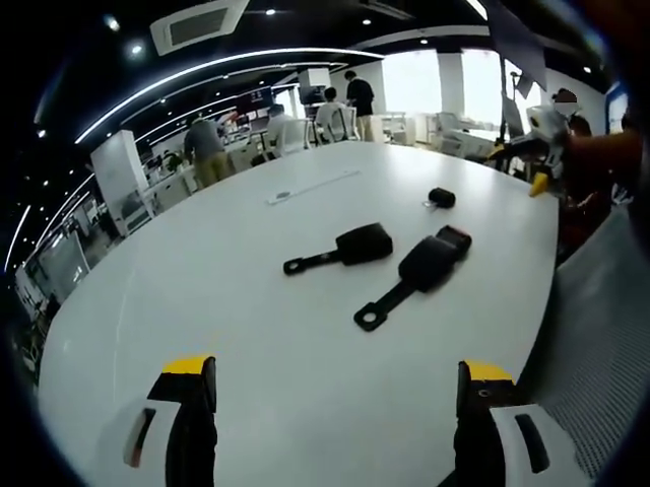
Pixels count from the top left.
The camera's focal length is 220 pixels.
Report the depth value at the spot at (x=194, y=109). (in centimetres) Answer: 372.4 cm
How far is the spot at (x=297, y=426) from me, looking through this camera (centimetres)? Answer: 15.4 cm
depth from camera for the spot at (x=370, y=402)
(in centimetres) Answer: 16.7 cm
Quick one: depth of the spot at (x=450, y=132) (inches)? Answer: 77.8 in
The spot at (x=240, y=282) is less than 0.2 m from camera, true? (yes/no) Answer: no
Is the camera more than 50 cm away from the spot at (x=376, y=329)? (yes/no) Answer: no
